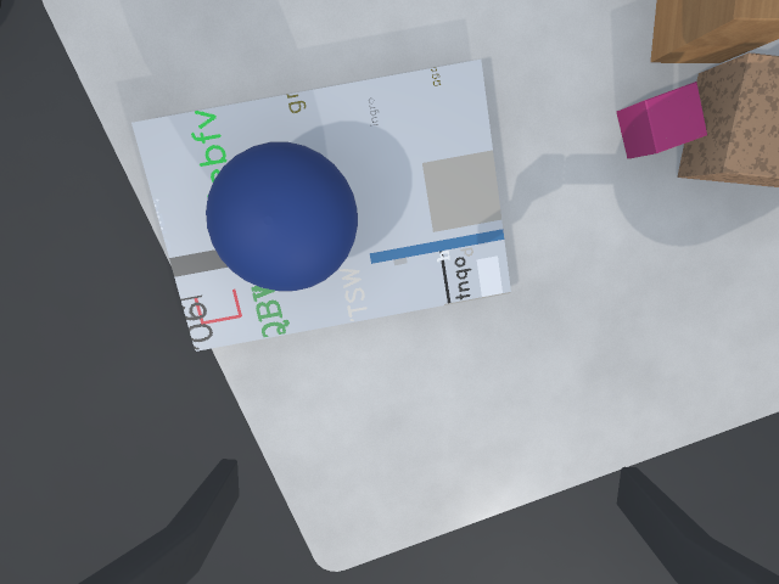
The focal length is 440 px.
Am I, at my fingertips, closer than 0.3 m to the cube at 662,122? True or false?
True
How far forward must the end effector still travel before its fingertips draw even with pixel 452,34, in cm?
Approx. 15.8 cm.
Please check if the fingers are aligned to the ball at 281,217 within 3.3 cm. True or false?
False
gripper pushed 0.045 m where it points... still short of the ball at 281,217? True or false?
True
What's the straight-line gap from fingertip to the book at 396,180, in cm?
16.4 cm in a straight line.
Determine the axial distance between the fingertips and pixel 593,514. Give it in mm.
Around 163 mm to go.
